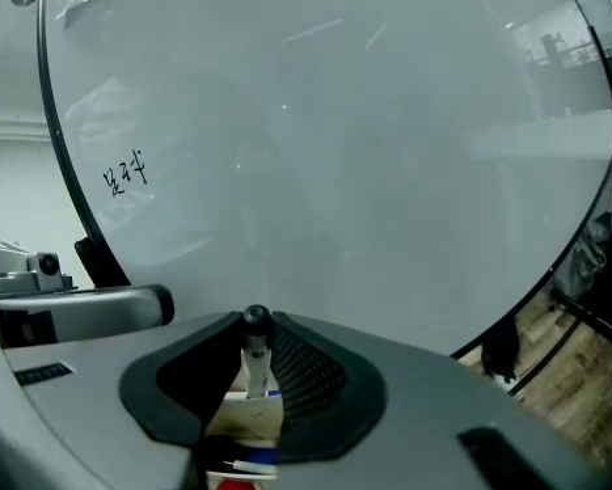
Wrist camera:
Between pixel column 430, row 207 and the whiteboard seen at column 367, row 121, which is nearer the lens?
the whiteboard seen at column 367, row 121
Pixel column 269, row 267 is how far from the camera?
0.151 m
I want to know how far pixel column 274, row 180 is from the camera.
0.129 m
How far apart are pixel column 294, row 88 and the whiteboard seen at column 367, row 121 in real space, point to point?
0.056 m
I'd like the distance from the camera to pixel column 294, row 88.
0.109 m
